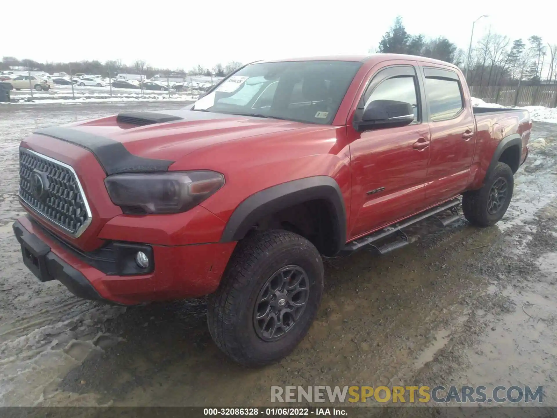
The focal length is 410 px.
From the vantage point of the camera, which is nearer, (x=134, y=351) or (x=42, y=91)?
(x=134, y=351)

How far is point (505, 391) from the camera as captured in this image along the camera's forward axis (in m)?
2.44

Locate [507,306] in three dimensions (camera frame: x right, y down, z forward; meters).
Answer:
(1.87, 0.80, 3.35)

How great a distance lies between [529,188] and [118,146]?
698 centimetres

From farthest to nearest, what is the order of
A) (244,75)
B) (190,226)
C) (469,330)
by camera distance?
1. (244,75)
2. (469,330)
3. (190,226)

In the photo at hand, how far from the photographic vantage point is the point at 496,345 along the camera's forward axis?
112 inches

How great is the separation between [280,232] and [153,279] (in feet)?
2.68

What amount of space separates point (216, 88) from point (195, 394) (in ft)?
9.24

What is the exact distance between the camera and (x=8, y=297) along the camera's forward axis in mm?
3189

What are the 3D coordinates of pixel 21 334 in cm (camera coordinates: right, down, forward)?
(-173, 85, 275)

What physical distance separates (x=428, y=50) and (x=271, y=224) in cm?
5474

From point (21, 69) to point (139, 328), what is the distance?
5272cm

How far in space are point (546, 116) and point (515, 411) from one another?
77.5ft

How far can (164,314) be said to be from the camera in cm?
308

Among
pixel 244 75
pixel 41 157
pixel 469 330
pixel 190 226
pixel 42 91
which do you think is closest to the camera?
pixel 190 226

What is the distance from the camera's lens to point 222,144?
2.26m

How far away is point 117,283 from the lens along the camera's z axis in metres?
2.08

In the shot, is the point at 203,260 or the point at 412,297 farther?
the point at 412,297

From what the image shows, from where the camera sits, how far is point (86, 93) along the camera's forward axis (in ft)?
93.6

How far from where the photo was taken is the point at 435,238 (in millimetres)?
4781

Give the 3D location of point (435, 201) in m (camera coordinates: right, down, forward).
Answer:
(1.54, -0.07, 4.02)

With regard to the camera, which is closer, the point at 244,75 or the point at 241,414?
the point at 241,414

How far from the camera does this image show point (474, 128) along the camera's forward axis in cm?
427
